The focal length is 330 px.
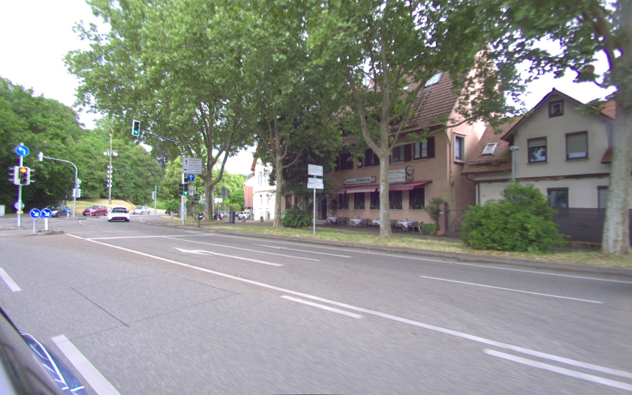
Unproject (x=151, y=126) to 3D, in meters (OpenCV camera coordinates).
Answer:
(-16.11, -6.88, 33.08)

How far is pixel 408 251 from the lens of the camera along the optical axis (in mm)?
12010

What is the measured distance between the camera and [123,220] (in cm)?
3085

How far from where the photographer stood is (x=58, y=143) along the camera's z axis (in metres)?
44.1

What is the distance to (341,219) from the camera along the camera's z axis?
83.7 ft

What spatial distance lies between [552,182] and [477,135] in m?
7.44

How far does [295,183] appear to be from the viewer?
24.8 m

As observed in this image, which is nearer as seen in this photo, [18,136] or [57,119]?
[18,136]

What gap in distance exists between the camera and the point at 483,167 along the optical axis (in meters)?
18.7

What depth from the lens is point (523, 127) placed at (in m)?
17.4

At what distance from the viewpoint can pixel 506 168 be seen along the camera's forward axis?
17.6m

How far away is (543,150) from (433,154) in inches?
266

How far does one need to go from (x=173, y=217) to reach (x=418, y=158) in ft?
124

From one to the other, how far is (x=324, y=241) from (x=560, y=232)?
857 cm

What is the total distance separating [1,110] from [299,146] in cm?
3748

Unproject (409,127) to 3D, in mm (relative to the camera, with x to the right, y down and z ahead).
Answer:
(6717, -4537, 22362)

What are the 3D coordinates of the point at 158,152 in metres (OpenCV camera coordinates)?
(-14.74, -4.08, 31.73)

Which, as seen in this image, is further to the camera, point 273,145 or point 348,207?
point 348,207

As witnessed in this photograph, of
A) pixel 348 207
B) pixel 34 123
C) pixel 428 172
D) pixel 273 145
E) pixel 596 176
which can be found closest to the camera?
pixel 596 176

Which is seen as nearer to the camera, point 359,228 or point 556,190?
point 556,190

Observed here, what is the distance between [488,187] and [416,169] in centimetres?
460

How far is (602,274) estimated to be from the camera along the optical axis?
804 cm

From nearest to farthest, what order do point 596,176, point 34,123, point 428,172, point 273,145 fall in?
point 596,176 < point 428,172 < point 273,145 < point 34,123
